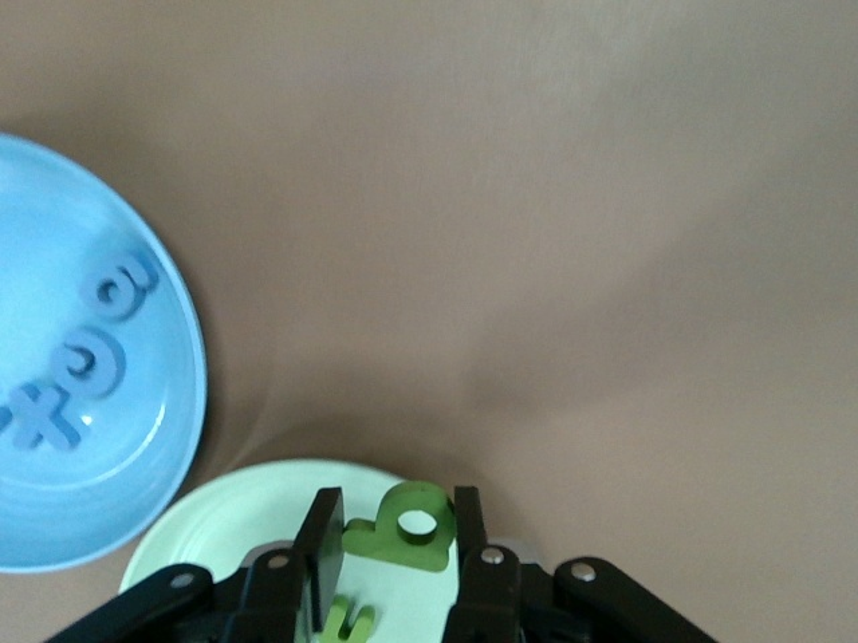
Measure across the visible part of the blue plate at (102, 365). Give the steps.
True size ≈ 16.7 cm
Opposite edges: (103, 184), (103, 553)
Size in the image = 553 − 184 = 369 px
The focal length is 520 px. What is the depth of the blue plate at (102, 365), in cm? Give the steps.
Depth = focal length × true size ÷ size in the image = 520 × 16.7 ÷ 369 = 23.5 cm
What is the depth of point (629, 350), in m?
0.235
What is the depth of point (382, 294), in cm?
23.8
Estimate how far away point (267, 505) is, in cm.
25.3
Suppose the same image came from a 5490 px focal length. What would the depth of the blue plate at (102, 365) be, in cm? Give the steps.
Depth = focal length × true size ÷ size in the image = 5490 × 16.7 ÷ 369 = 248.5 cm
